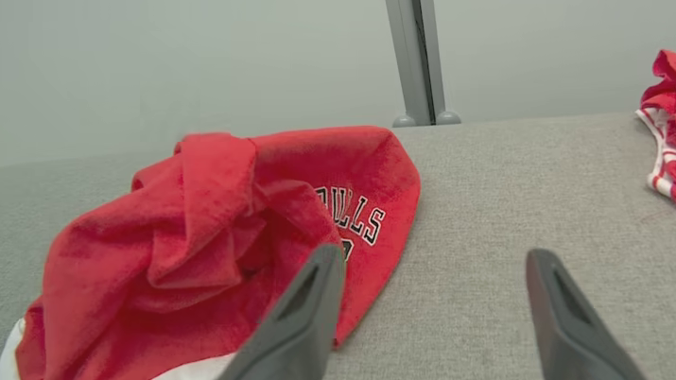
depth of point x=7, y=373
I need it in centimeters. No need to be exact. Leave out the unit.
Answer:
24
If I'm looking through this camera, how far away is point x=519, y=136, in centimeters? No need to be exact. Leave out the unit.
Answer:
39
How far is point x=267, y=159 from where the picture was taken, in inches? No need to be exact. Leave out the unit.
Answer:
9
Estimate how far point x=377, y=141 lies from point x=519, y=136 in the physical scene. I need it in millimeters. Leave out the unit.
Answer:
173
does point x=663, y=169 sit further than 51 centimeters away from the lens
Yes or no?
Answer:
no
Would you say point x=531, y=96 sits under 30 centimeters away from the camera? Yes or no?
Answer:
no
